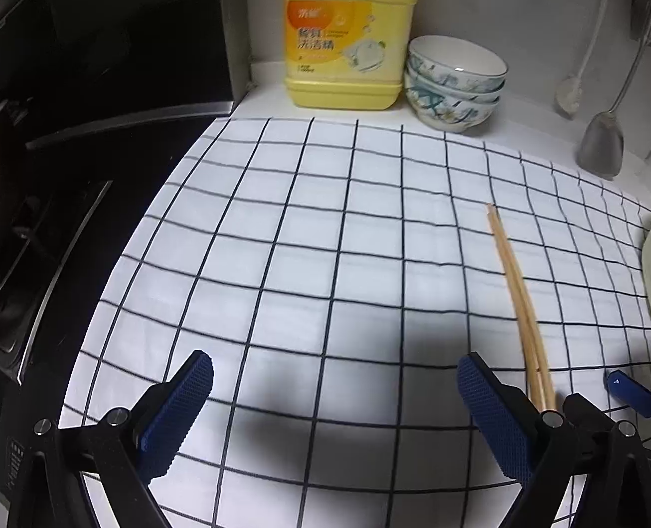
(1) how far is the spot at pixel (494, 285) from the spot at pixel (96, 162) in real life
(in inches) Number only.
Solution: 18.1
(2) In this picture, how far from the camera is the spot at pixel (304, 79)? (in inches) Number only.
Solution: 11.9
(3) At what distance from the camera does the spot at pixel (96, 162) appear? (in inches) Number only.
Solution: 11.7
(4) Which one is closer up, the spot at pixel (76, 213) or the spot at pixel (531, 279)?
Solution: spot at pixel (531, 279)
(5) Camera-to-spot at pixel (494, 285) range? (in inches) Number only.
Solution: 8.1
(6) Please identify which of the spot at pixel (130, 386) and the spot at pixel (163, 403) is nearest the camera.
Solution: spot at pixel (163, 403)
